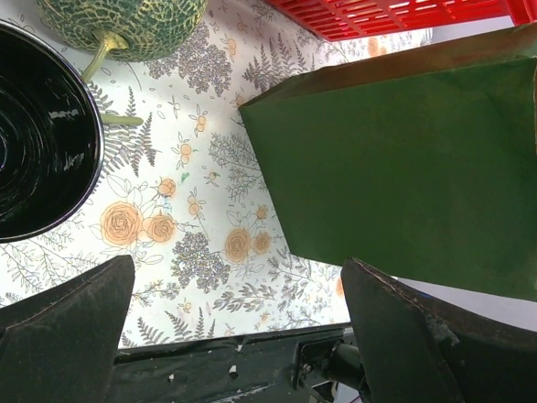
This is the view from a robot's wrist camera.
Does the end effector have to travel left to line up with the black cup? yes
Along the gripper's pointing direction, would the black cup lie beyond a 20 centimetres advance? no
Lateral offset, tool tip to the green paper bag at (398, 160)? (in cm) right 13.3 centimetres
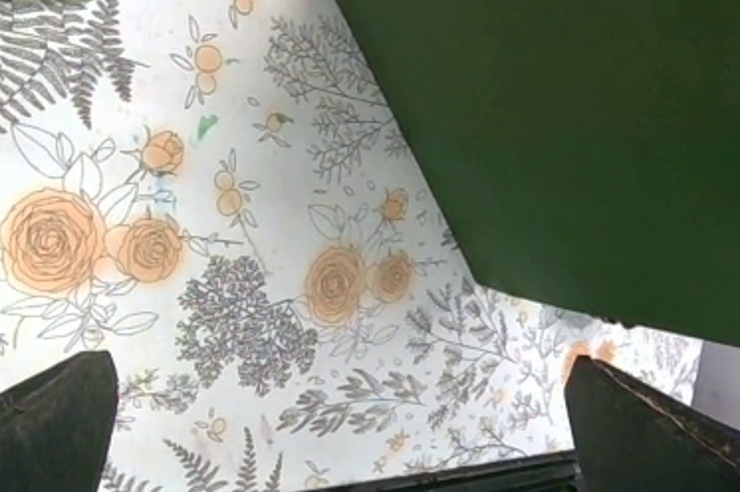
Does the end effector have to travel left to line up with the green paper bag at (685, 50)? no
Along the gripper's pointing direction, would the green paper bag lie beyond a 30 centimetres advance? no
